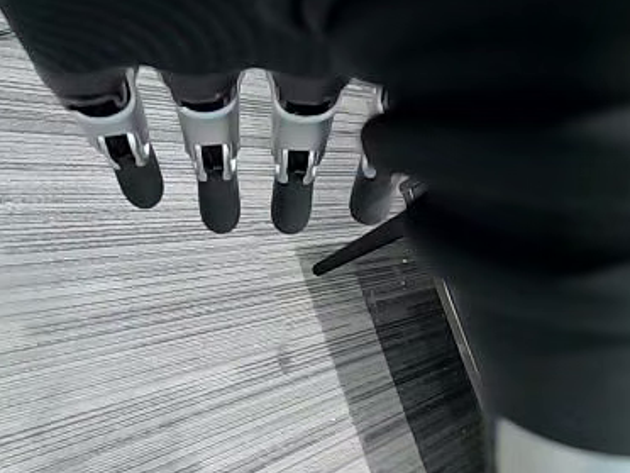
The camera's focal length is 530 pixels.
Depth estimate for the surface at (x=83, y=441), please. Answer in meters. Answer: 0.580 m
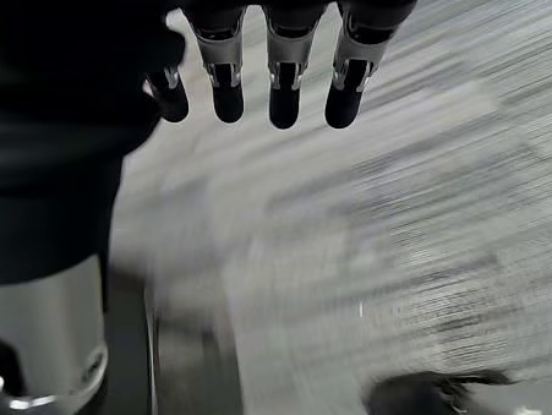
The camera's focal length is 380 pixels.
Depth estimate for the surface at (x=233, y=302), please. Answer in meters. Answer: 0.647 m
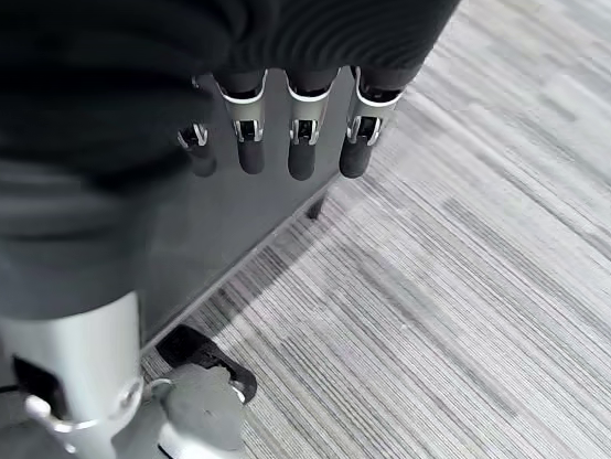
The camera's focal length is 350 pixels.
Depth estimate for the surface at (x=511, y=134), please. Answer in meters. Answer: 0.733 m
